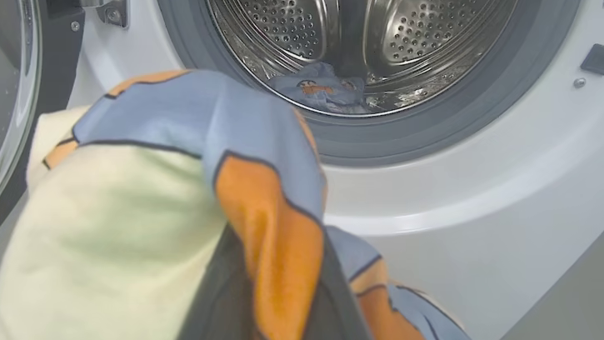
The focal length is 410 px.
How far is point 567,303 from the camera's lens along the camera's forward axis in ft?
2.396

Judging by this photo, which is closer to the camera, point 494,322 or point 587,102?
point 587,102

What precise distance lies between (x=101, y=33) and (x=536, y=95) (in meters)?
0.373

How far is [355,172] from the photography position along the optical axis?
410 mm

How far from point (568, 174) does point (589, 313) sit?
1.631 ft

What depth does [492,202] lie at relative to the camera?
39.4cm

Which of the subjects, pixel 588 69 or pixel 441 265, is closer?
pixel 588 69

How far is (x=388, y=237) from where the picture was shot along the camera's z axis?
0.430 meters

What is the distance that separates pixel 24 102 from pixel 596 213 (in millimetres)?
456

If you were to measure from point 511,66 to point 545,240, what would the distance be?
7.36 inches

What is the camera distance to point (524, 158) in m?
0.374

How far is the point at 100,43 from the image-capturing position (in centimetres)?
34.0

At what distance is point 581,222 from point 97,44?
46.9 centimetres

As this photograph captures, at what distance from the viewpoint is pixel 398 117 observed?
398 mm

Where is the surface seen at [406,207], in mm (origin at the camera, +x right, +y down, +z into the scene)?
(103, 37, 424)

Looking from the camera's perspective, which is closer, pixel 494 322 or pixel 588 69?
pixel 588 69

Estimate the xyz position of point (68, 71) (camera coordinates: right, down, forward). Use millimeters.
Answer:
(-174, -73, 289)

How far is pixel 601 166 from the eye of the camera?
353mm

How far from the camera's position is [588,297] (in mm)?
751

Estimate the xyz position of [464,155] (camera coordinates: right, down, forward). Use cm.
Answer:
(14.8, -1.4, 38.4)

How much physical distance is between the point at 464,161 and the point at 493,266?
12.9 cm
